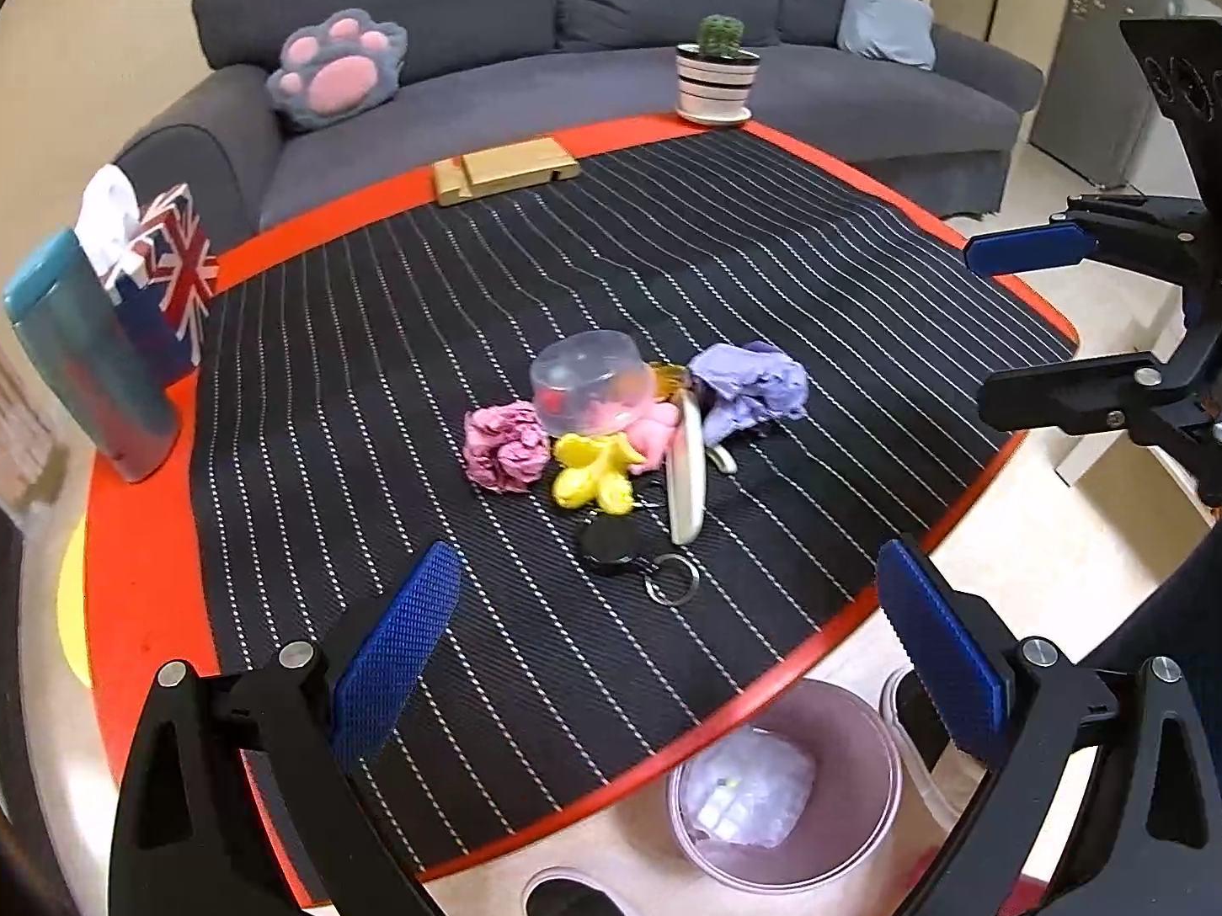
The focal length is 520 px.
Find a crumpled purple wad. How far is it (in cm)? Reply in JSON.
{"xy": [749, 389], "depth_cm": 22.5}
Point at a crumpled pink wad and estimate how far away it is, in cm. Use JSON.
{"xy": [503, 444], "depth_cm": 20.2}
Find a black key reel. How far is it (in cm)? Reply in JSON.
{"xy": [609, 545], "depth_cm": 19.7}
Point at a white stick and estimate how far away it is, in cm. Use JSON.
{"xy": [685, 469], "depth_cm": 21.1}
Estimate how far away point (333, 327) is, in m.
0.285
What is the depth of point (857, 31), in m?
1.160
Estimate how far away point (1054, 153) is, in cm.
232.9
